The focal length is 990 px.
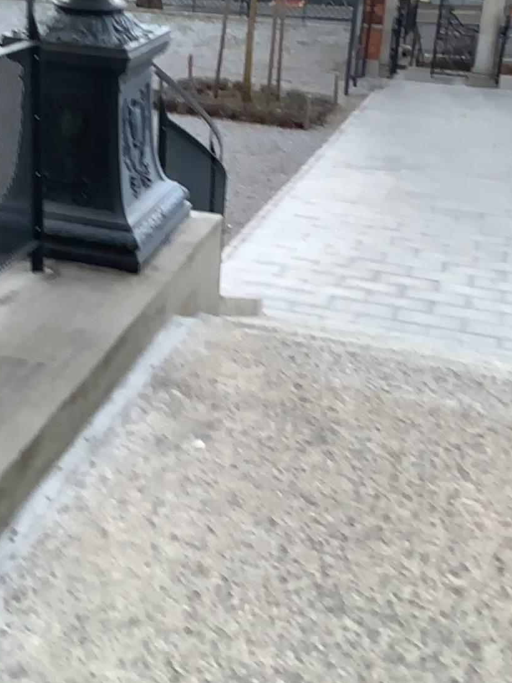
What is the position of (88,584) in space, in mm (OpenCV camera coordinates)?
(-370, 530, 2222)

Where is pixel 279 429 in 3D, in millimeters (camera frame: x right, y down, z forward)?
(66, 249, 2868)

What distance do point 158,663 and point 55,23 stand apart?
2.09m

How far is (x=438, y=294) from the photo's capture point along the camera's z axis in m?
4.04

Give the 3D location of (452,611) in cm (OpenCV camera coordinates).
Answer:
(42, 58, 225)

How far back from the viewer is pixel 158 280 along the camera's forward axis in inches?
133

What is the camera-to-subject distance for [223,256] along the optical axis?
166 inches

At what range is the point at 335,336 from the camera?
3512 mm

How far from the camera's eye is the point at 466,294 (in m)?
4.05

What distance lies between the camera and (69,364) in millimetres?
2779

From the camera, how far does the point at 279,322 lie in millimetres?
3617

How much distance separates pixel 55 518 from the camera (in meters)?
2.42

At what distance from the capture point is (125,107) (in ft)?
11.3

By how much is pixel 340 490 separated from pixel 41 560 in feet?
2.59
